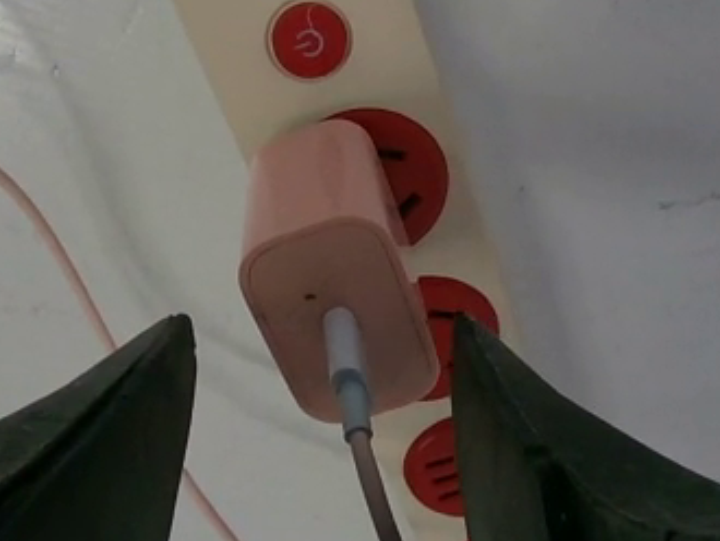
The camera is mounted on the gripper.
[request] Quick one: the pink square charger plug or the spot at pixel (572, 485), which is farther out from the camera? If something is missing from the image, reply 'None'.
[reply] The pink square charger plug.
[request] Could you figure out which of the spot at pixel (64, 212) and the spot at pixel (212, 419) is farther away?
[reply] The spot at pixel (212, 419).
[request] Guess how far the spot at pixel (568, 439) is from the lens.
[reply] 9 cm.
